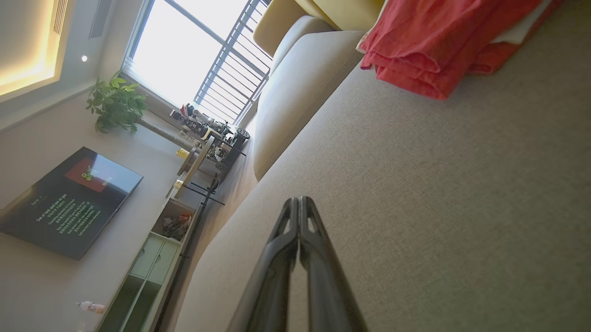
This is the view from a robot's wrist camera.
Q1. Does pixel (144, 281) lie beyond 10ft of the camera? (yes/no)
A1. no

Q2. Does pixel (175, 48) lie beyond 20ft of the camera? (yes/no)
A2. no

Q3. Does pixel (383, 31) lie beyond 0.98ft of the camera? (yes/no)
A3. no

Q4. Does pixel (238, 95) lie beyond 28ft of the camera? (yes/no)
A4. no

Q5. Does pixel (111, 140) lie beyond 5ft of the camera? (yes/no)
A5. yes

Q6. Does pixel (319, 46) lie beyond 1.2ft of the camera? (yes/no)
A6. yes

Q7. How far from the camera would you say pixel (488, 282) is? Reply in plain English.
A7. From the viewpoint of this photo, pixel (488, 282) is 0.4ft away.

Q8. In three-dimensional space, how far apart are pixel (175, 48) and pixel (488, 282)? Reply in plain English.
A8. The actual distance between pixel (175, 48) and pixel (488, 282) is close to 15.3ft.

